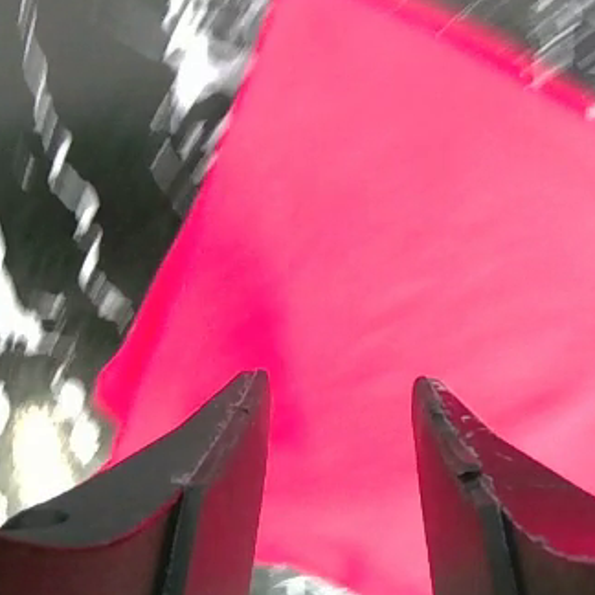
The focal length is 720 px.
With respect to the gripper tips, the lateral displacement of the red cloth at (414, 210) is 24 millimeters to the right.
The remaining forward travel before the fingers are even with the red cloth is 113 millimeters.
